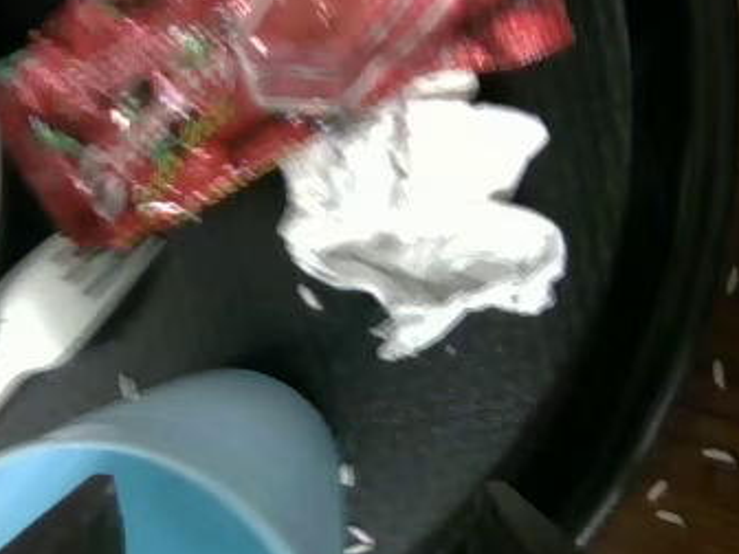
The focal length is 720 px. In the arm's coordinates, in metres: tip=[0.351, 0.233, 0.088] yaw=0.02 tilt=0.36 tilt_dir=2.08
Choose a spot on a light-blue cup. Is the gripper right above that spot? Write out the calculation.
Light-blue cup: pixel (214, 451)
Where the gripper would land: (349, 347)
Error right in the image ≈ -0.016 m
Error up in the image ≈ -0.002 m
Image right, in the arm's axes = (cos(yaw), sin(yaw)) = (cos(0.02), sin(0.02)) = (1.000, 0.020)
Image up, in the arm's axes = (-sin(yaw), cos(yaw)) = (-0.020, 1.000)
Move = error right × image right + error up × image up = -0.016 × (1.000, 0.020) + (-0.002) × (-0.020, 1.000) = (-0.016, -0.002) m
Goal = tip + move = (0.351, 0.233) + (-0.016, -0.002) = (0.335, 0.231) m
Length of the move = √((-0.016)² + (-0.002)²) = 0.016 m
Lined up (within 0.02 m)? 0.016 < 0.02, so yes
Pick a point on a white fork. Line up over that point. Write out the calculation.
White fork: pixel (62, 289)
Where the gripper would land: (349, 347)
Error right in the image ≈ -0.078 m
Error up in the image ≈ 0.014 m
Image right, in the arm's axes = (cos(yaw), sin(yaw)) = (cos(0.02), sin(0.02)) = (1.000, 0.020)
Image up, in the arm's axes = (-sin(yaw), cos(yaw)) = (-0.020, 1.000)
Move = error right × image right + error up × image up = -0.078 × (1.000, 0.020) + 0.014 × (-0.020, 1.000) = (-0.078, 0.012) m
Goal = tip + move = (0.351, 0.233) + (-0.078, 0.012) = (0.273, 0.245) m
Length of the move = √((-0.078)² + 0.012²) = 0.079 m
Lined up already (within 0.02 m)? 0.079 ≥ 0.02, so no
